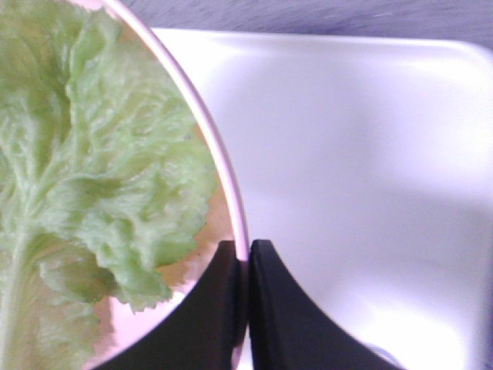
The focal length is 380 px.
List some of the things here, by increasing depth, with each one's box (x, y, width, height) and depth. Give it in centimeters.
green lettuce leaf: [0, 0, 216, 370]; 13.3 cm
white sink: [156, 30, 337, 340]; 21.2 cm

